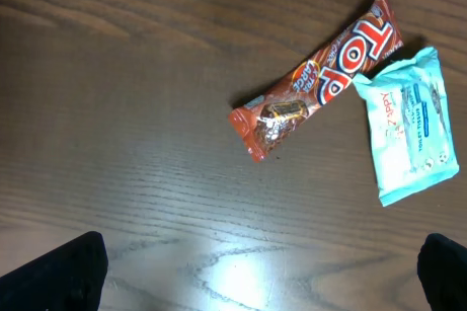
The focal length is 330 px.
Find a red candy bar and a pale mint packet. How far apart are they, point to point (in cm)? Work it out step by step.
Red candy bar: at (263, 121), depth ≈ 28.3 cm
Pale mint packet: at (405, 95), depth ≈ 27.9 cm
Gap across the image ≈ 12.2 cm
Depth gap = 28.3 − 27.9 = 0.4 cm
Straight-line distance = √(gap across the image² + depth gap²) = √(12.2² + 0.4²) = 12.2 cm
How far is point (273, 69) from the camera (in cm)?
30.1
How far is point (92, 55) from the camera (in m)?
0.284
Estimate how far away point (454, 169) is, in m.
0.306
